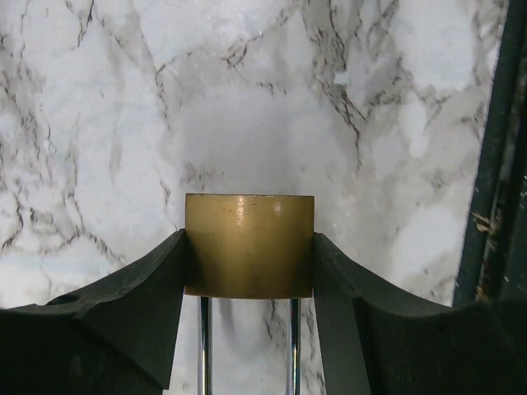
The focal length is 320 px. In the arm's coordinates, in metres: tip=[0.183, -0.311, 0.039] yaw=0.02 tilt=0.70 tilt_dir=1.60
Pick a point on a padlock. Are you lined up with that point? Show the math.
Padlock: at (251, 240)
Going straight down, the gripper lands at: (251, 241)
Offset right in the picture ≈ 0.001 m
Offset up in the picture ≈ 0.005 m
Picture right, in the arm's axes = (cos(yaw), sin(yaw)) = (cos(0.02), sin(0.02)) = (1.000, 0.020)
Picture up, in the arm's axes = (-sin(yaw), cos(yaw)) = (-0.020, 1.000)
Move = offset right × picture right + offset up × picture up = 0.001 × (1.000, 0.020) + 0.005 × (-0.020, 1.000) = (0.001, 0.005) m
New position = tip + move = (0.183, -0.311) + (0.001, 0.005) = (0.184, -0.306) m
Length of the move = √(0.001² + 0.005²) = 0.005 m
Lined up (within 0.02 m)? 0.005 < 0.02, so yes
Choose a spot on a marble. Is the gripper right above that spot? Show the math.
Marble: at (137, 103)
Going straight down, the gripper lands at: (251, 241)
Offset right in the picture ≈ -0.055 m
Offset up in the picture ≈ 0.065 m
Picture right, in the arm's axes = (cos(yaw), sin(yaw)) = (cos(0.02), sin(0.02)) = (1.000, 0.020)
Picture up, in the arm's axes = (-sin(yaw), cos(yaw)) = (-0.020, 1.000)
Move = offset right × picture right + offset up × picture up = -0.055 × (1.000, 0.020) + 0.065 × (-0.020, 1.000) = (-0.056, 0.064) m
New position = tip + move = (0.183, -0.311) + (-0.056, 0.064) = (0.127, -0.247) m
Length of the move = √((-0.056)² + 0.064²) = 0.085 m
Lined up (within 0.02 m)? 0.085 ≥ 0.02, so no
